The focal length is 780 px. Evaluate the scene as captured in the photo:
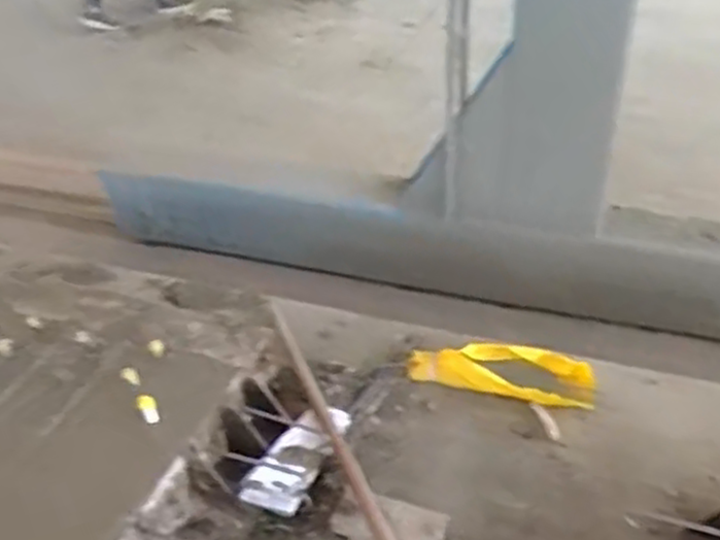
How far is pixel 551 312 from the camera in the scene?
2.54 m

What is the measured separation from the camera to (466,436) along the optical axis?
178.0 centimetres

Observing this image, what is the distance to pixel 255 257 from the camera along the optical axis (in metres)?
2.93

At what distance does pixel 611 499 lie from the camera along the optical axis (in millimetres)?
1643

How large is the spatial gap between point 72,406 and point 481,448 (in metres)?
0.92

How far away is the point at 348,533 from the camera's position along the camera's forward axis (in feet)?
5.17

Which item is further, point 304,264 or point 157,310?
point 304,264

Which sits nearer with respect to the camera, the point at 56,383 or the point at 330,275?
the point at 56,383

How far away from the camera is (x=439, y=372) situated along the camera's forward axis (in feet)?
6.29

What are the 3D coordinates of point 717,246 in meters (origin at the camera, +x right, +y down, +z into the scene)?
(1.052, -0.068, 2.257)

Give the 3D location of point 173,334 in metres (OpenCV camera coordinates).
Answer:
(-0.435, 0.150, 1.851)

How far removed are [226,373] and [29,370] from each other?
1.552ft

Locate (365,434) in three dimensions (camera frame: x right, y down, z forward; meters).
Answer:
(0.012, 0.381, 1.816)

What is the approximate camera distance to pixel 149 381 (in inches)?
70.81

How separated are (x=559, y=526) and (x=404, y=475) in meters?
0.36

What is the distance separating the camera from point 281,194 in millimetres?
2753

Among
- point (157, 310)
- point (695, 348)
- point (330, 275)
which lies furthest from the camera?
point (330, 275)

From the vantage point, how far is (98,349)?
187.2 cm

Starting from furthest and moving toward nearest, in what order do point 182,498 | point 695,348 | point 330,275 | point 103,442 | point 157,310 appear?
1. point 330,275
2. point 695,348
3. point 157,310
4. point 103,442
5. point 182,498

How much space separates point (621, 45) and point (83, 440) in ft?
5.33

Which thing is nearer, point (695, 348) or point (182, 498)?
point (182, 498)

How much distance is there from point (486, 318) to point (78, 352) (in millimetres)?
1321

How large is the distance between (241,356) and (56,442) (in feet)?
1.50
